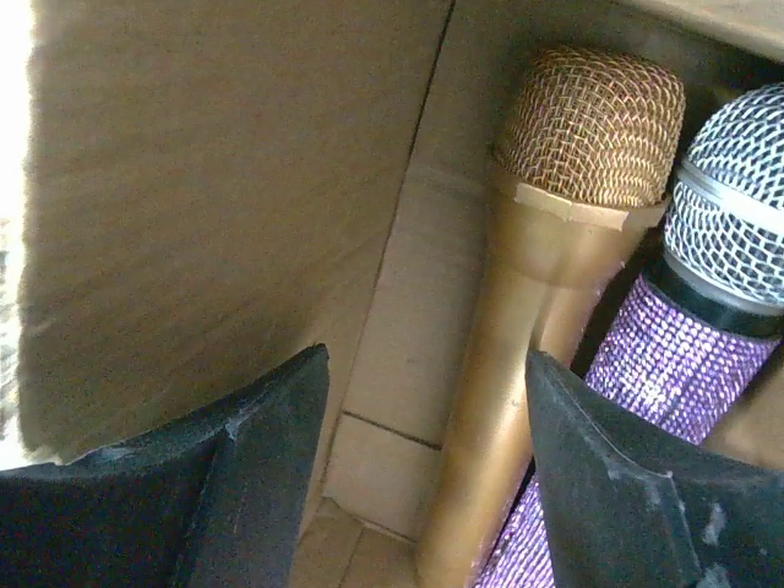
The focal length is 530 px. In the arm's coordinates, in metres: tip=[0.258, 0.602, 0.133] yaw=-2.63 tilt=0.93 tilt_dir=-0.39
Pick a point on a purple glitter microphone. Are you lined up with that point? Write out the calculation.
Purple glitter microphone: at (701, 357)
Spot straight below the gripper: (475, 340)
Error right in the image: about 0.060 m
Error up in the image: about 0.001 m
Image right, in the arm's axes = (cos(yaw), sin(yaw)) = (cos(-2.63), sin(-2.63)) = (-0.872, -0.490)
Image up, in the arm's axes = (-sin(yaw), cos(yaw)) = (0.490, -0.872)
Move = error right * image right + error up * image up = 0.060 * (-0.872, -0.490) + 0.001 * (0.490, -0.872) = (-0.052, -0.030) m
New position = tip + move = (0.258, 0.602) + (-0.052, -0.030) = (0.206, 0.572) m
Length of the move = sqrt((-0.052)^2 + (-0.030)^2) = 0.060 m
Lined up (within 0.02 m)? 0.060 >= 0.02, so no
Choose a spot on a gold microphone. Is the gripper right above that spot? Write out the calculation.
Gold microphone: at (554, 245)
Spot straight below the gripper: (475, 340)
Error right in the image: about 0.028 m
Error up in the image: about 0.031 m
Image right, in the arm's axes = (cos(yaw), sin(yaw)) = (cos(-2.63), sin(-2.63)) = (-0.872, -0.490)
Image up, in the arm's axes = (-sin(yaw), cos(yaw)) = (0.490, -0.872)
Move = error right * image right + error up * image up = 0.028 * (-0.872, -0.490) + 0.031 * (0.490, -0.872) = (-0.009, -0.041) m
New position = tip + move = (0.258, 0.602) + (-0.009, -0.041) = (0.249, 0.561) m
Length of the move = sqrt((-0.009)^2 + (-0.041)^2) = 0.042 m
Lined up (within 0.02 m)? 0.042 >= 0.02, so no
